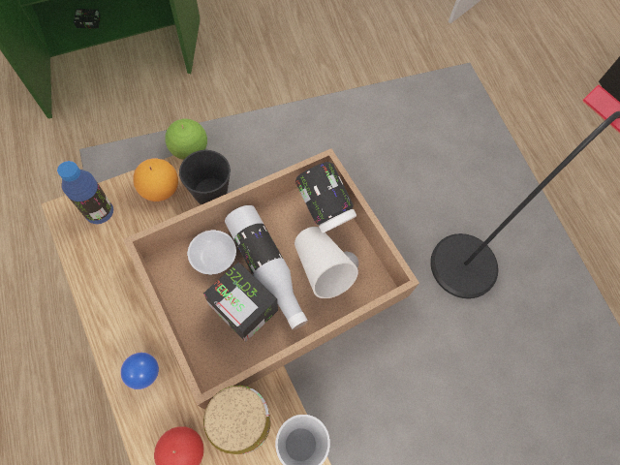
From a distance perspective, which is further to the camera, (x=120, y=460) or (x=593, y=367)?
(x=120, y=460)

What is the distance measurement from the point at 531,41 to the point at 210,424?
2095 mm

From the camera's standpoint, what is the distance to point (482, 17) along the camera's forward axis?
2149mm

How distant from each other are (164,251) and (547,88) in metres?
1.759

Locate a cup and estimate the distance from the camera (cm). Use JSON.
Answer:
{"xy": [302, 441], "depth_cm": 79.7}

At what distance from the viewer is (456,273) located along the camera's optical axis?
0.912 metres

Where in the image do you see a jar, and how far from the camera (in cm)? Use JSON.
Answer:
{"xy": [236, 420], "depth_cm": 67.1}

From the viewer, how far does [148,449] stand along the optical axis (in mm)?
787

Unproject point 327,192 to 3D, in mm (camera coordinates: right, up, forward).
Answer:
(30, 67, 835)

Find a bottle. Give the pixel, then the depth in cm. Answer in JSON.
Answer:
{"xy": [264, 261], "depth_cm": 85.5}

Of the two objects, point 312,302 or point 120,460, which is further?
point 120,460

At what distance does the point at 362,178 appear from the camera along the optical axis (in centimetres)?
100.5

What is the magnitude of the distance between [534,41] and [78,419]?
7.218ft

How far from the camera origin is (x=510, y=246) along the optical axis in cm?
96.0

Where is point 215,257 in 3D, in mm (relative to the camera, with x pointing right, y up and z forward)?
(-170, -45, 913)

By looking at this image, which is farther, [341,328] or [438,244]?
[438,244]

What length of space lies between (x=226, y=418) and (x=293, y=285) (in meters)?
0.288

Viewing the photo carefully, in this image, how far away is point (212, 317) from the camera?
0.872 metres

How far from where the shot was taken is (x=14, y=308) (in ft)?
5.064

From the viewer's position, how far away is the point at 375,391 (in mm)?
838
